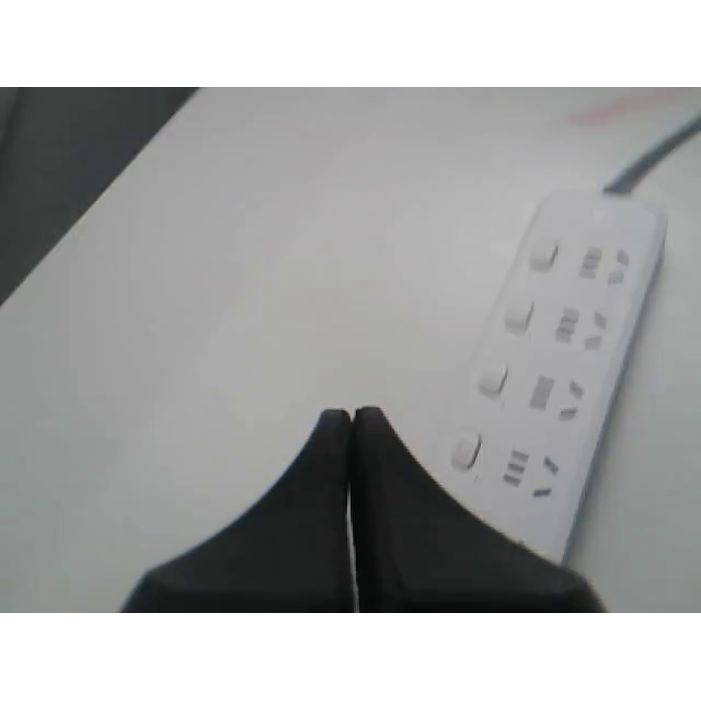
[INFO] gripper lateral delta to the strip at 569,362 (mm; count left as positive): -113
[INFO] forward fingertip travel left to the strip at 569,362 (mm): 156
